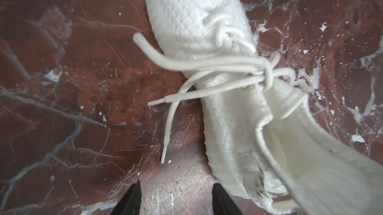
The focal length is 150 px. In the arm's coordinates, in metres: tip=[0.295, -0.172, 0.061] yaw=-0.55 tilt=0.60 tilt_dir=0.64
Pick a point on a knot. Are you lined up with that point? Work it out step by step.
Knot: pixel (267, 72)
Going straight down, the gripper lands at: (160, 167)
Offset right in the image ≈ 0.058 m
Offset up in the image ≈ 0.072 m
Image right, in the arm's axes = (cos(yaw), sin(yaw)) = (cos(-0.55), sin(-0.55)) = (0.853, -0.523)
Image up, in the arm's axes = (-sin(yaw), cos(yaw)) = (0.523, 0.853)
Move = offset right × image right + offset up × image up = 0.058 × (0.853, -0.523) + 0.072 × (0.523, 0.853) = (0.087, 0.031) m
Goal = tip + move = (0.295, -0.172) + (0.087, 0.031) = (0.382, -0.141) m
Length of the move = √(0.087² + 0.031²) = 0.092 m
Lined up (within 0.02 m)? 0.092 ≥ 0.02, so no
